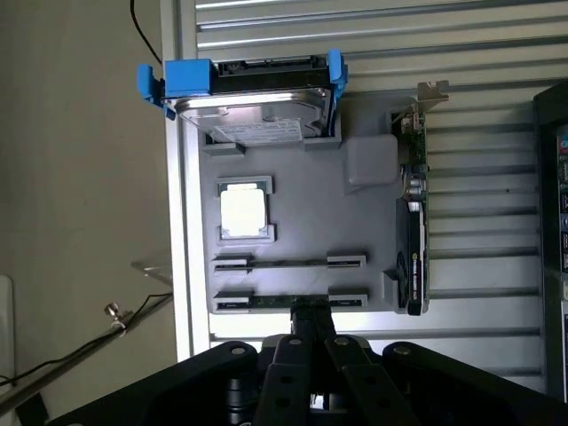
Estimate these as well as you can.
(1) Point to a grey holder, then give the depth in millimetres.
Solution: [302, 231], 341 mm
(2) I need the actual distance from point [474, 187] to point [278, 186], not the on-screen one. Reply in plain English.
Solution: About 190 mm, straight-line.
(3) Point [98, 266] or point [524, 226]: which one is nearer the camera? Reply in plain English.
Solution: Should be point [524, 226].
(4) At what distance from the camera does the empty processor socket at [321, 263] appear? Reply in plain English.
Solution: This photo doesn't show any empty processor socket.
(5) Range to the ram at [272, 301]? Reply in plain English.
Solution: Maybe 333 mm.
